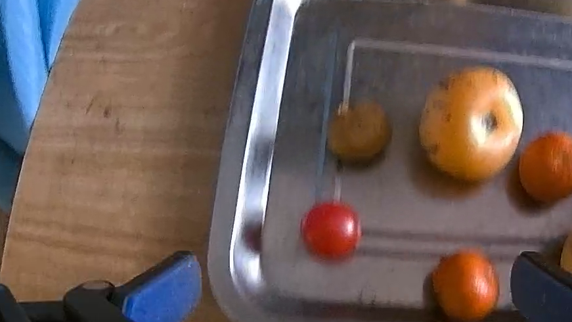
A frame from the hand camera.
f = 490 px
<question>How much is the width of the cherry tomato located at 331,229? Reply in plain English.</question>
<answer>The cherry tomato located at 331,229: about 1.0 inches.</answer>
